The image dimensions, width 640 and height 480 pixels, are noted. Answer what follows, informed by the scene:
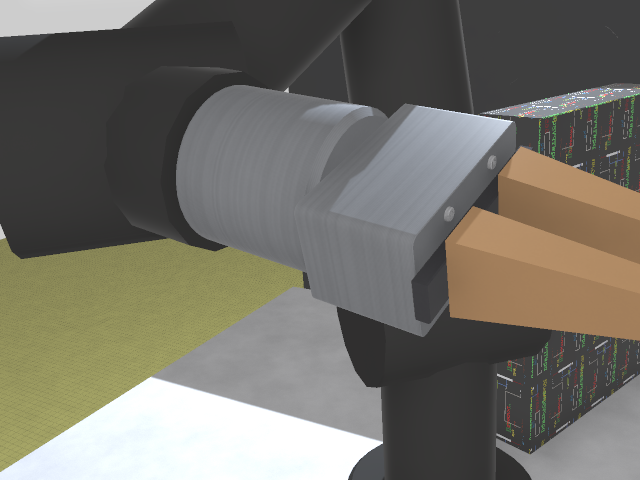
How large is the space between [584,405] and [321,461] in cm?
25.1

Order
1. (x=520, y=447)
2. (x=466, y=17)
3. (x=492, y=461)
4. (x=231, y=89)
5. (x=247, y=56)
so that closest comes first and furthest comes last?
(x=231, y=89) < (x=247, y=56) < (x=492, y=461) < (x=520, y=447) < (x=466, y=17)

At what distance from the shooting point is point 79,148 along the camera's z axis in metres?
0.302

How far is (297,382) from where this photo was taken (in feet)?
2.486

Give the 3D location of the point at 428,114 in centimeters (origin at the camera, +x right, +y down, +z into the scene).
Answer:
(4.3, -5.0, 28.1)

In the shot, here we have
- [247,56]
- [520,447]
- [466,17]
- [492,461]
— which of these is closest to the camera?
[247,56]

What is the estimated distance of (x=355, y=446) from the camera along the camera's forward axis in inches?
25.21

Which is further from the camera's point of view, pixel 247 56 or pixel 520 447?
pixel 520 447

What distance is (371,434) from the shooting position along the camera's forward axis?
65.7 centimetres

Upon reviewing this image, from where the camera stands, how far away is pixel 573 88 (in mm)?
788

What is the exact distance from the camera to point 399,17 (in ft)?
1.443

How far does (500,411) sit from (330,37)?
374 mm

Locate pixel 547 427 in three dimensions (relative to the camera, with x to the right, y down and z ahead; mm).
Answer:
(199, 164, 622)

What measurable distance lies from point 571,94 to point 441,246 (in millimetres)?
460

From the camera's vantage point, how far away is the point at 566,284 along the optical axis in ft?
0.703

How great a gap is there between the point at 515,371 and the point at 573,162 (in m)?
0.180

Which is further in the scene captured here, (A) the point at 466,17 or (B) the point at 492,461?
(A) the point at 466,17

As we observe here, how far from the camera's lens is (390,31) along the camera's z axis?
0.441m

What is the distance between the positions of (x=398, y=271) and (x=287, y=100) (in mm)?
91

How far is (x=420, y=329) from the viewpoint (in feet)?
0.797

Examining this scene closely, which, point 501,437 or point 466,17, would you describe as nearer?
point 501,437

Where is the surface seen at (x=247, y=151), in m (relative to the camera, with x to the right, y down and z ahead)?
(-0.028, -0.034, 0.270)

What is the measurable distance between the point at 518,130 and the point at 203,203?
32.9 centimetres
